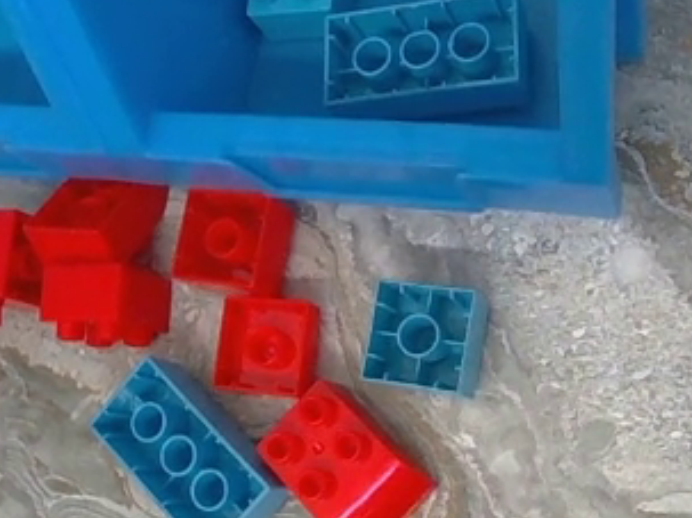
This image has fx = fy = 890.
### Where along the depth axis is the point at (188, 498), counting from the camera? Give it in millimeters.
291 millimetres.

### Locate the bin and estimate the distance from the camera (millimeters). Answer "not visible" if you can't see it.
(341, 154), 252 millimetres

